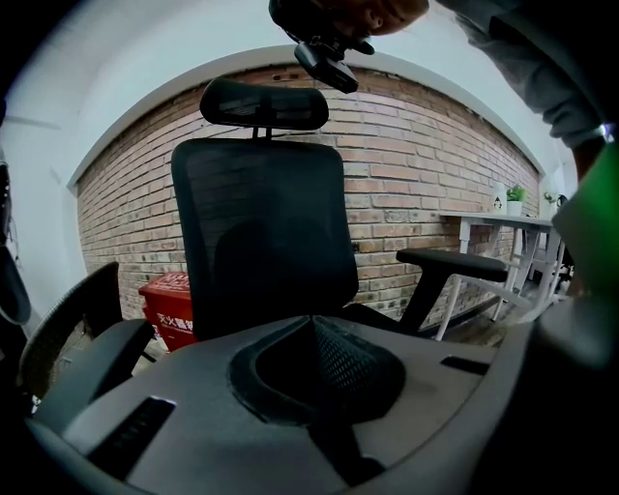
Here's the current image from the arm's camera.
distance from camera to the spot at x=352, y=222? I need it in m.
0.550
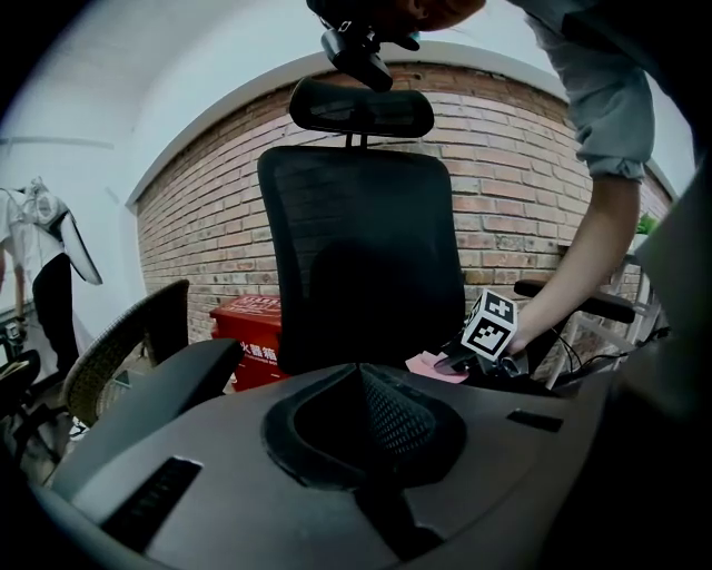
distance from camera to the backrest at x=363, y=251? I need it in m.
0.377
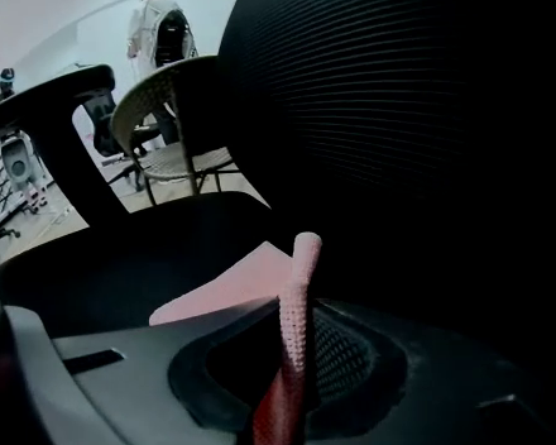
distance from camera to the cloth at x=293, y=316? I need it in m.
0.104
